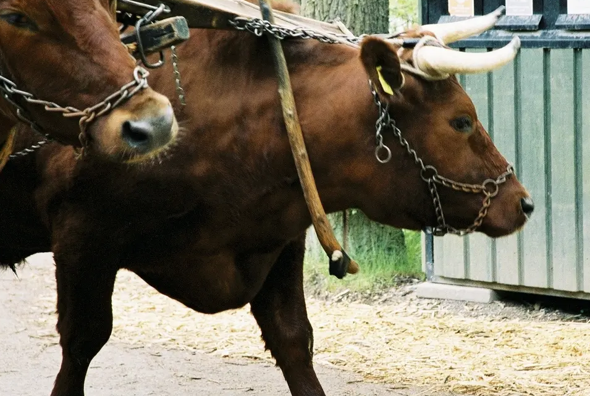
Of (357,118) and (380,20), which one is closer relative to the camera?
(357,118)

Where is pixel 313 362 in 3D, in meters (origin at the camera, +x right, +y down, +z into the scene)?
(0.11, 0.99, 12.64)

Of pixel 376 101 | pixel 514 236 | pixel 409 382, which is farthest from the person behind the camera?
pixel 514 236

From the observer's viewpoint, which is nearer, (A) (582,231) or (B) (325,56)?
(B) (325,56)

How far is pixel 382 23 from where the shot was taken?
50.7 feet

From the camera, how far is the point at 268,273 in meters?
9.72

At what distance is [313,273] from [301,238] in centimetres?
576

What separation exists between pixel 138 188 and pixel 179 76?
511 millimetres

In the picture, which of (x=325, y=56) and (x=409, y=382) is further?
(x=409, y=382)

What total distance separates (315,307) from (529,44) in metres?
2.61

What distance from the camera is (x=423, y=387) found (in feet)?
37.4

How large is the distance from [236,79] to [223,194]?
488 millimetres

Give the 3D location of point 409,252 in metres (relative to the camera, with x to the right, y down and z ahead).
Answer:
(0.92, 0.44, 16.79)

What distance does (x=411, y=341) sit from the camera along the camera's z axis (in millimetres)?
13075

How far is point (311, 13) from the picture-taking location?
1520 centimetres

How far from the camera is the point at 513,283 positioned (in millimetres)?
14019

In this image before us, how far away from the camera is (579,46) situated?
12940mm

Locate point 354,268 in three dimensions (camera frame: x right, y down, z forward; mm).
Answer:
(250, 297, 8835)

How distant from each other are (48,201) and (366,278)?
657cm

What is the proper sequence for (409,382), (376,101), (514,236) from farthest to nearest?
(514,236)
(409,382)
(376,101)

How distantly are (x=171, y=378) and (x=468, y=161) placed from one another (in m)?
3.86

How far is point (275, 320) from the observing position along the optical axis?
9902 mm

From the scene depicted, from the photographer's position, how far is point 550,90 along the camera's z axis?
1336 centimetres
